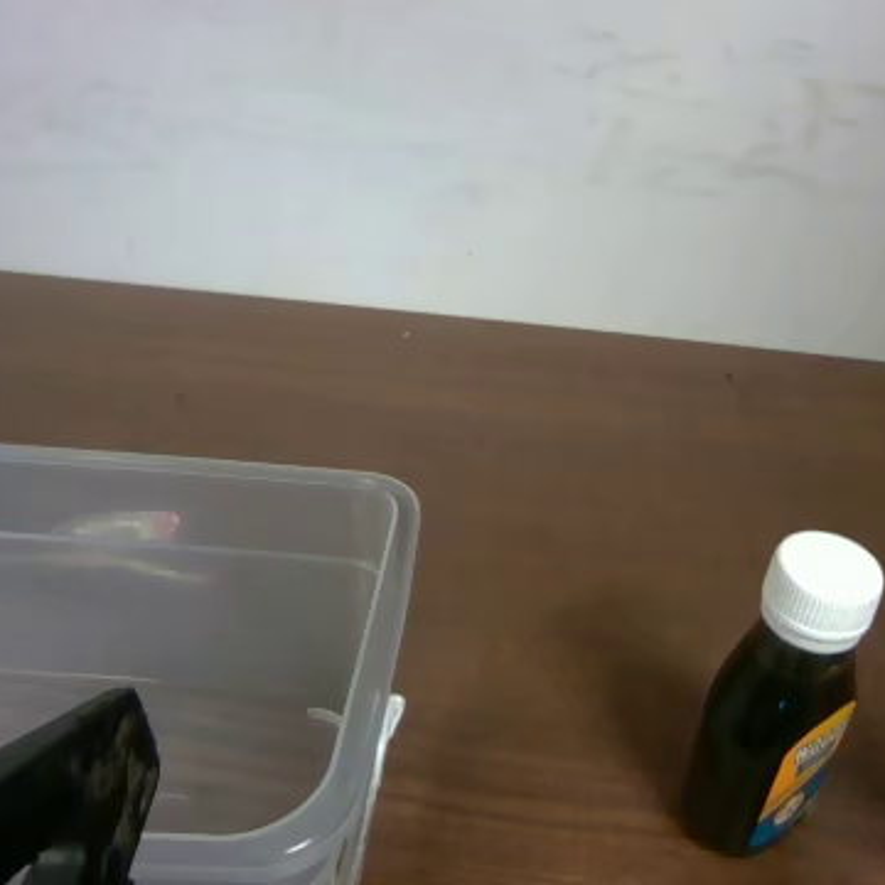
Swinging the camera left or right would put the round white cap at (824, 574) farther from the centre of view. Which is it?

left

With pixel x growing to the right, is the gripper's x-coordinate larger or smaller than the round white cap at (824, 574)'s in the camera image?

smaller

